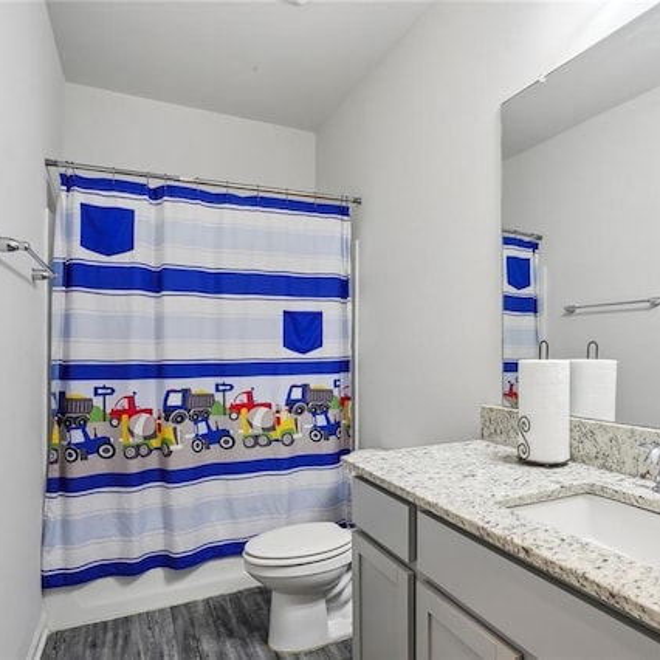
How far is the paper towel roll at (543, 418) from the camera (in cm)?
134.7
